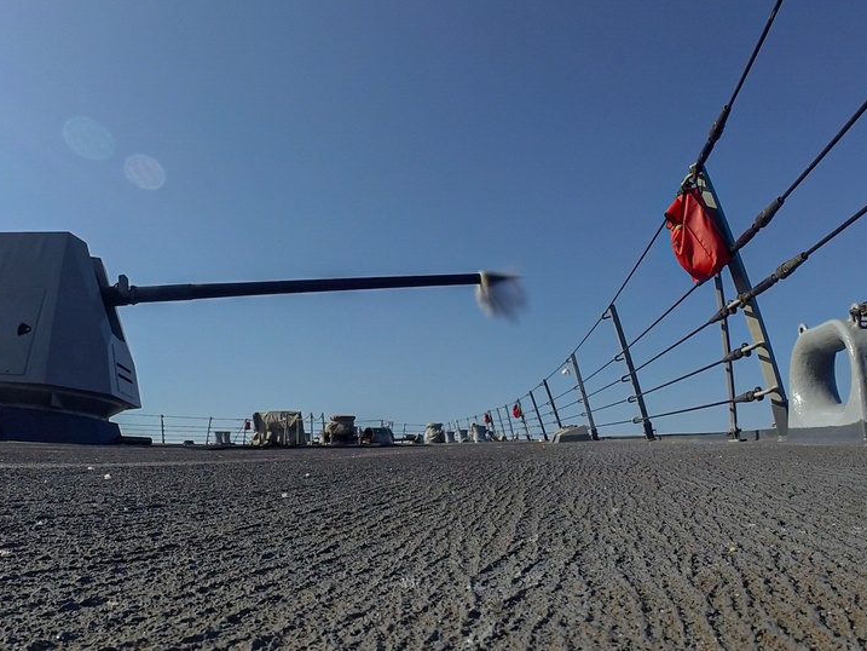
Question: Tell me how long the orange float bag at (695, 235) is, end to end. Round it. Spell it out.
Answer: Forty-one centimetres.

Question: Tell me how long the lifeline stanchion at (750, 311) is, end to end. Round it. Spell it out.
Answer: One hundred eighteen centimetres.

Question: Tell me how wide the lifeline stanchion at (750, 311) is. Round it. Spell it out.
Answer: Seven centimetres.

Question: Can I get the width of the orange float bag at (695, 235)? Round it. Spell it out.
Answer: Twenty-two centimetres.

